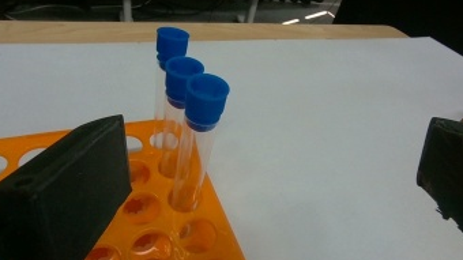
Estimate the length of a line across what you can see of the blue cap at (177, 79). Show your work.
Physical size ≈ 2.1 cm
Edge pixels: (167, 100), (189, 57)
Apparent size = √((189 - 167)² + (100 - 57)²) = 48 px
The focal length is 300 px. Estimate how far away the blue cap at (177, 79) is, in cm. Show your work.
Distance from the camera = focal length · physical size / apparent size = 300 · 2.1 / 48 = 13.1 cm
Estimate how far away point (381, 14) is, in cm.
132.8
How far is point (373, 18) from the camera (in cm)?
137.3
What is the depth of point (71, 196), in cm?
6.3
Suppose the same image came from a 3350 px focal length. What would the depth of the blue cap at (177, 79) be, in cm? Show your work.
Distance from the camera = focal length · physical size / apparent size = 3350 · 2.1 / 48 = 146.6 cm
